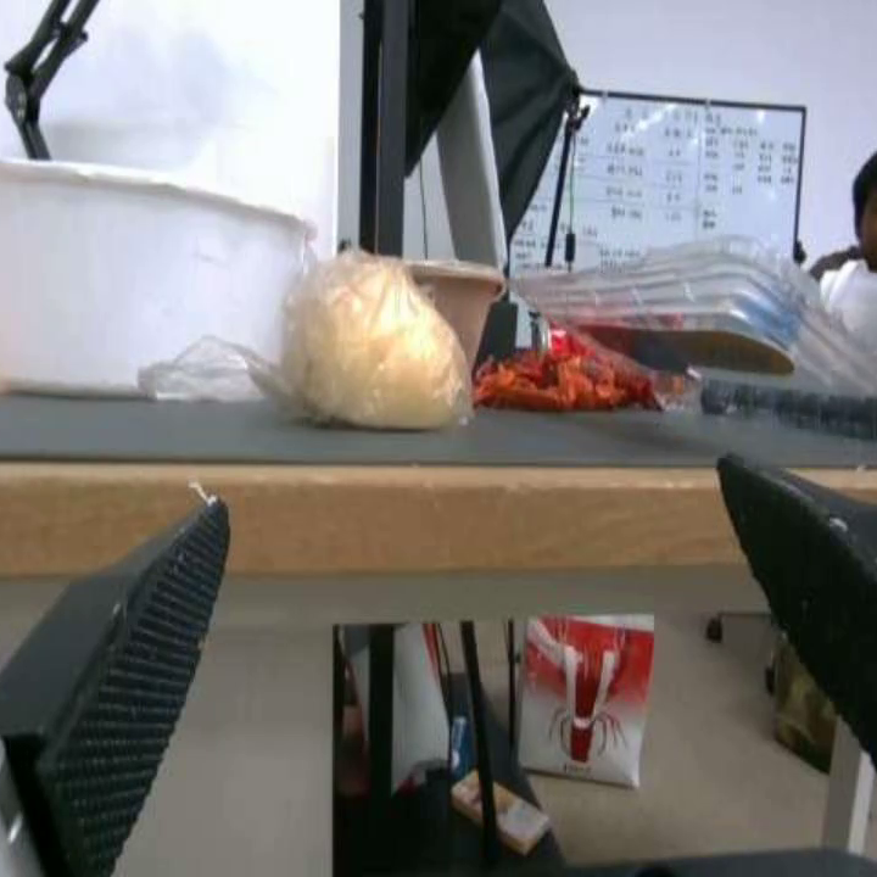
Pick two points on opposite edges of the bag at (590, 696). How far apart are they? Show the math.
Actual size ≈ 27.9 cm
Endpoints: (523, 690), (645, 702)
Size in the image = sqrt((645 - 523)^2 + (702 - 690)^2) = 123 px
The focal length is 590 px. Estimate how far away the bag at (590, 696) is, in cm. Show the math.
Depth = focal length * actual size / size in the image = 590 * 27.9 / 123 = 133.8 cm
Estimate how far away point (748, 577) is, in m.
0.191
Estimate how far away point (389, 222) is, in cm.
92.2
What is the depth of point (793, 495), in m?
0.096
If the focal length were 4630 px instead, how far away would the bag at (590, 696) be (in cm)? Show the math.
Depth = focal length * actual size / size in the image = 4630 * 27.9 / 123 = 1050.2 cm
